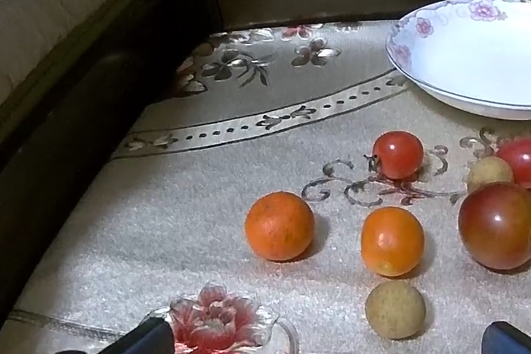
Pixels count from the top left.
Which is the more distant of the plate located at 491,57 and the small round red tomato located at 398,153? the plate
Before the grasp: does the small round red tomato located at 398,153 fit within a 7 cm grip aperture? yes
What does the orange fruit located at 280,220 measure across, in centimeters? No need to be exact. 3 cm
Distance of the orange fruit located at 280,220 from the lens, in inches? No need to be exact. 9 in
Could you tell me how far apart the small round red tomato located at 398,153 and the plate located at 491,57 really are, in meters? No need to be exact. 0.16 m
